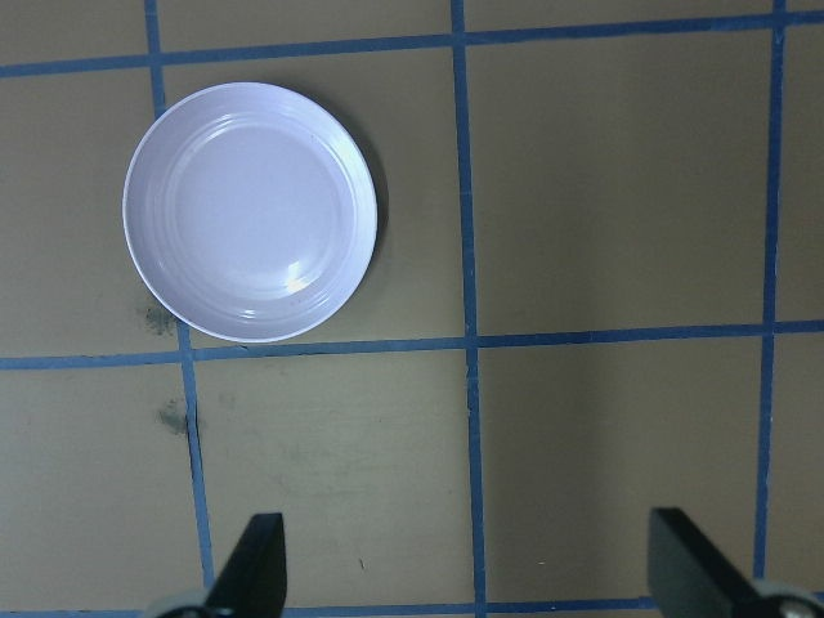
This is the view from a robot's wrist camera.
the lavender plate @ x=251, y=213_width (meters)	0.200
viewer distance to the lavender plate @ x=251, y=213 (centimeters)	48.2
